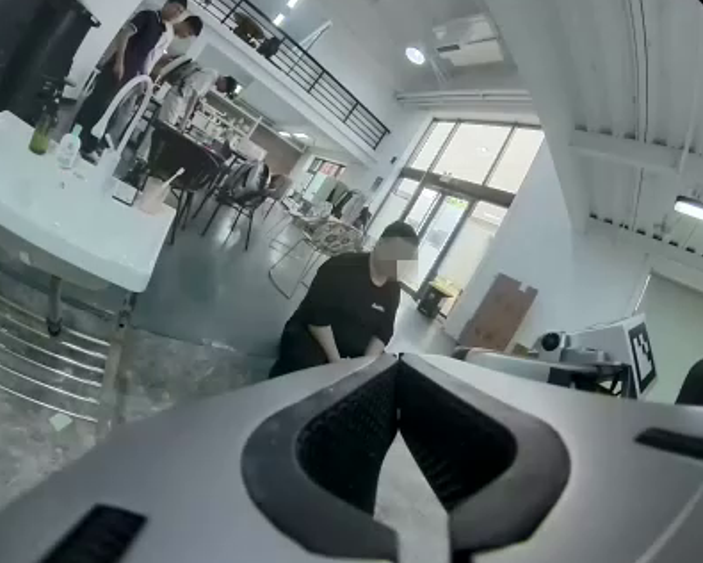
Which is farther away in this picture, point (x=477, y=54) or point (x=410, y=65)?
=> point (x=410, y=65)
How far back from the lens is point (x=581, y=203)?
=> 2.41 meters
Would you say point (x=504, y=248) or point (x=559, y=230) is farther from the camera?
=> point (x=504, y=248)
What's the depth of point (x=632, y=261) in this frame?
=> 2.23 meters
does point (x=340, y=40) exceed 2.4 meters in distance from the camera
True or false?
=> true
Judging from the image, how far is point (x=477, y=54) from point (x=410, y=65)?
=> 2.15 meters
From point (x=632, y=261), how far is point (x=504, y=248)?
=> 1.79 meters
